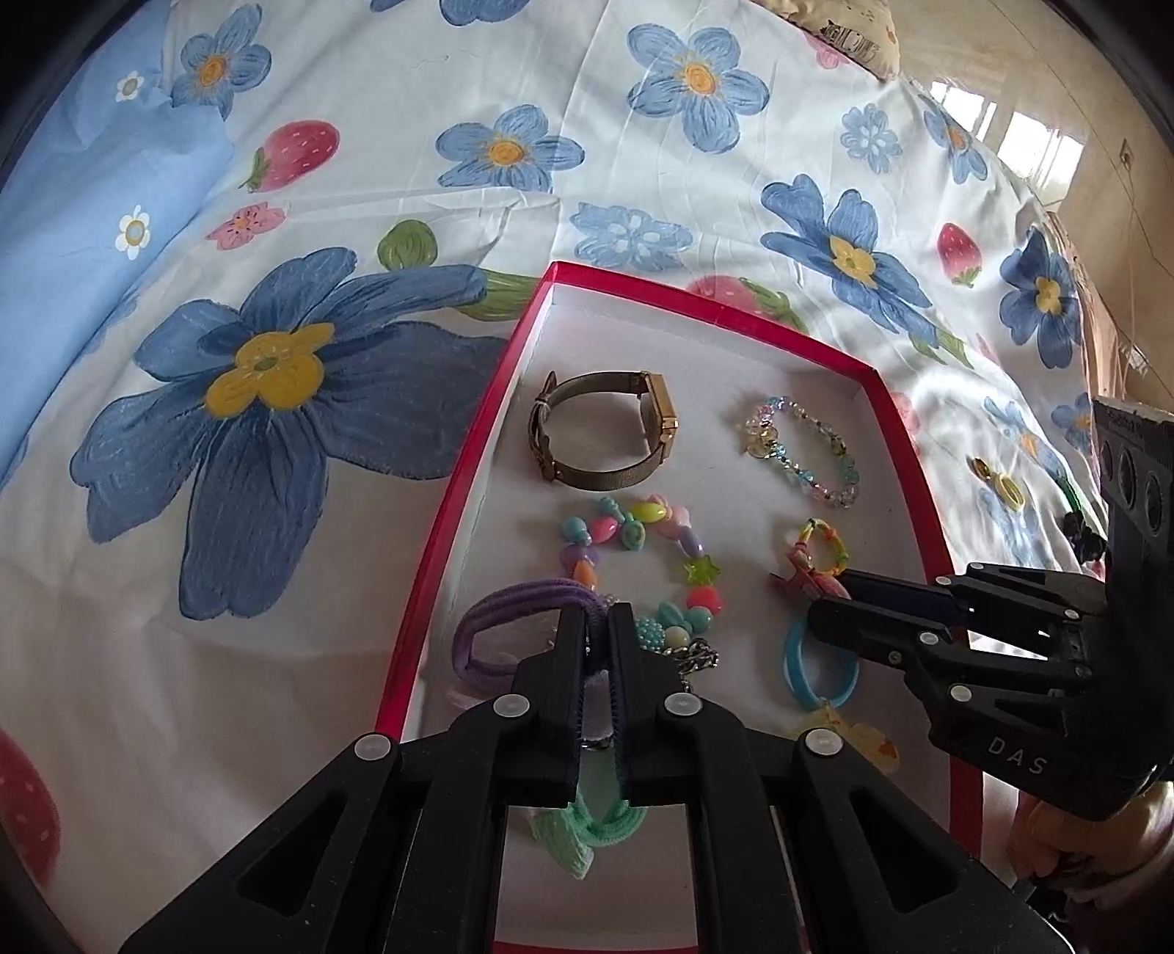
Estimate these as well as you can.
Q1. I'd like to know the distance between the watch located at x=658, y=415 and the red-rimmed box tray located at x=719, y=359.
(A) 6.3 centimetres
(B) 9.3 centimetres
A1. (B) 9.3 centimetres

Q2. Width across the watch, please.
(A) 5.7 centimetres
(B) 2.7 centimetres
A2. (A) 5.7 centimetres

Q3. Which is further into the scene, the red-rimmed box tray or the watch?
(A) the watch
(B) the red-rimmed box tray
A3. (B) the red-rimmed box tray

